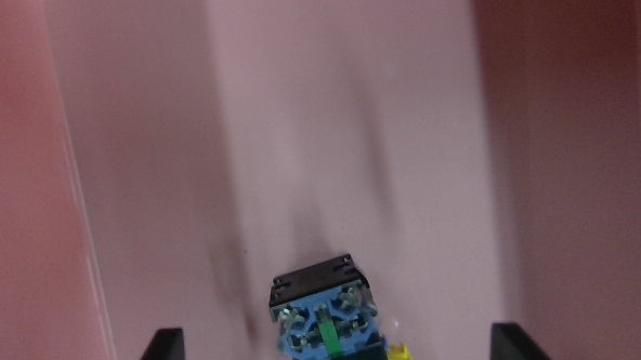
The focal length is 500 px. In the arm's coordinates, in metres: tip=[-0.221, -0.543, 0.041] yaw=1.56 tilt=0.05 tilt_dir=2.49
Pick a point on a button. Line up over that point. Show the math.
Button: pixel (327, 328)
Going straight down, the gripper lands at: (330, 320)
Offset right in the picture ≈ -0.001 m
Offset up in the picture ≈ -0.003 m
Picture right, in the arm's axes = (cos(yaw), sin(yaw)) = (cos(1.56), sin(1.56)) = (0.011, 1.000)
Picture up, in the arm's axes = (-sin(yaw), cos(yaw)) = (-1.000, 0.011)
Move = offset right · picture right + offset up · picture up = -0.001 · (0.011, 1.000) + (-0.003) · (-1.000, 0.011) = (0.003, -0.001) m
Target = tip + move = (-0.221, -0.543) + (0.003, -0.001) = (-0.218, -0.544) m
Distance to move = √(0.003² + (-0.001)²) = 0.003 m
Lined up before the move (within 0.02 m)? 0.003 < 0.02, so yes
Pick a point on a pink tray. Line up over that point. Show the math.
Pink tray: pixel (12, 167)
Going straight down, the gripper lands at: (330, 320)
Offset right in the picture ≈ -0.100 m
Offset up in the picture ≈ 0.057 m
Picture right, in the arm's axes = (cos(yaw), sin(yaw)) = (cos(1.56), sin(1.56)) = (0.011, 1.000)
Picture up, in the arm's axes = (-sin(yaw), cos(yaw)) = (-1.000, 0.011)
Move = offset right · picture right + offset up · picture up = -0.100 · (0.011, 1.000) + 0.057 · (-1.000, 0.011) = (-0.058, -0.099) m
Target = tip + move = (-0.221, -0.543) + (-0.058, -0.099) = (-0.279, -0.642) m
Distance to move = √((-0.058)² + (-0.099)²) = 0.115 m
Lined up before the move (within 0.02 m)? 0.115 ≥ 0.02, so no
